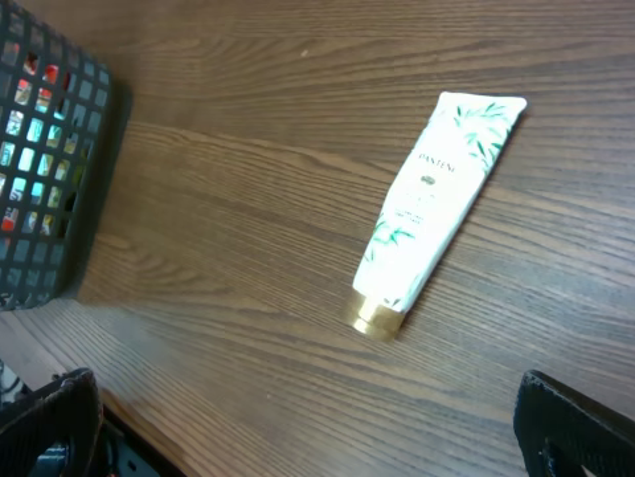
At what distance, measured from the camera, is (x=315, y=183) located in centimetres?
43.0

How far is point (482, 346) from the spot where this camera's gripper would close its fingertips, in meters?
0.273

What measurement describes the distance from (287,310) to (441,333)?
149mm

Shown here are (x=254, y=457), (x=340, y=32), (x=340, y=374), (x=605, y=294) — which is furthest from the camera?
(x=340, y=32)

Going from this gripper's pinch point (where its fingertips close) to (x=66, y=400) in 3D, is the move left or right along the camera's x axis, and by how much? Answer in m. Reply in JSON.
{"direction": "left", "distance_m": 0.046}

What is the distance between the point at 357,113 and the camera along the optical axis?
0.419 metres

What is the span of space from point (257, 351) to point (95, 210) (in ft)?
1.109

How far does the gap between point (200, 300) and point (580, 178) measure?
0.382 meters

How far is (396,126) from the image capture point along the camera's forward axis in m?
0.397

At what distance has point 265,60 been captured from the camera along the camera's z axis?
49.2 cm

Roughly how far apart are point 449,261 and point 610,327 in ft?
0.382

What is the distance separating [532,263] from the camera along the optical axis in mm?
323

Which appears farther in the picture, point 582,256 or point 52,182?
point 52,182

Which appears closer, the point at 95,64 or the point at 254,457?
the point at 254,457

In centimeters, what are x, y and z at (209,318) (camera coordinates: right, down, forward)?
(-12.0, 8.9, 47.2)

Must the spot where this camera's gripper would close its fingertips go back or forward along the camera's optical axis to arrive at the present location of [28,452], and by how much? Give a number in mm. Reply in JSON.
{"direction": "back", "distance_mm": 24}

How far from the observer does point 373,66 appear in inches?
16.46

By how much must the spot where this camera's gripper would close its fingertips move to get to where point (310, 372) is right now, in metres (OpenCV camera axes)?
(-0.004, 0.091, 0.306)

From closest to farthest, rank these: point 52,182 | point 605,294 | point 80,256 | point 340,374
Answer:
point 605,294 → point 340,374 → point 52,182 → point 80,256

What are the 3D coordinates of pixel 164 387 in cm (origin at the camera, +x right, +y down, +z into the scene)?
(-17.7, 17.2, 49.1)

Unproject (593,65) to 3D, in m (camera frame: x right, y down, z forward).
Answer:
(0.206, -0.129, 0.323)

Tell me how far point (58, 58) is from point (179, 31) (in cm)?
16.1

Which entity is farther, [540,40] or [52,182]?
[52,182]

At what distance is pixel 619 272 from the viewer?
0.296m

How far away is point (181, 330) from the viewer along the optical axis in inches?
19.31

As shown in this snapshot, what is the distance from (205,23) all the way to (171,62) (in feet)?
0.236

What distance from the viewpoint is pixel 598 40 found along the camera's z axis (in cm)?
32.4
